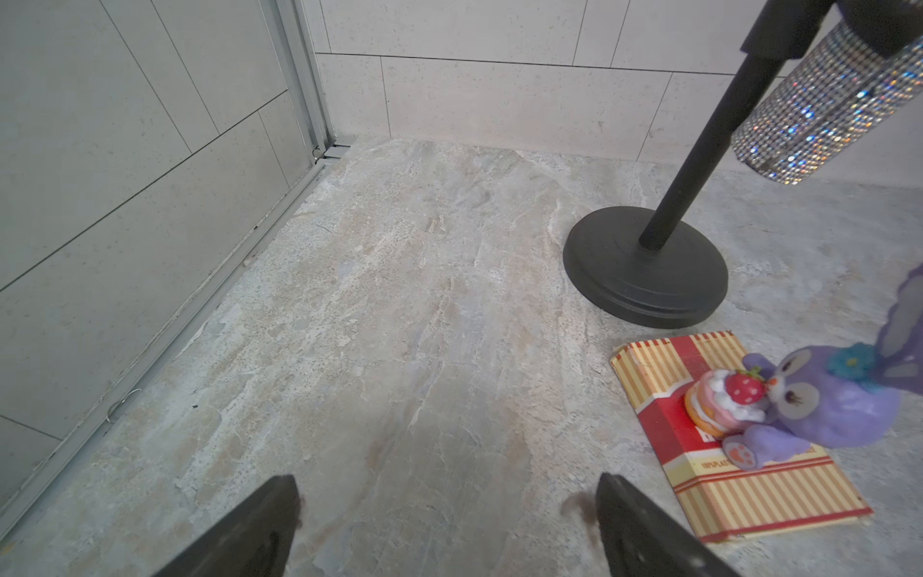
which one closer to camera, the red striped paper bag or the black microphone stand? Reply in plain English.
The red striped paper bag sits closer.

